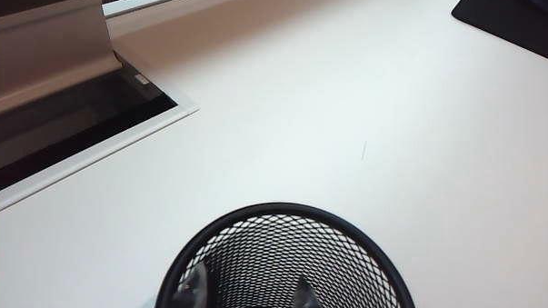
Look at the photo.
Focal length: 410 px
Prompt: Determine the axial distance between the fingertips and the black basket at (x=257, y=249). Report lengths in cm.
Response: 7.0 cm

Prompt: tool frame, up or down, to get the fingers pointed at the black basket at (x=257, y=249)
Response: down

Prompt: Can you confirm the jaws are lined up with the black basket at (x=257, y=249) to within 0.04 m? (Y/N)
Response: N

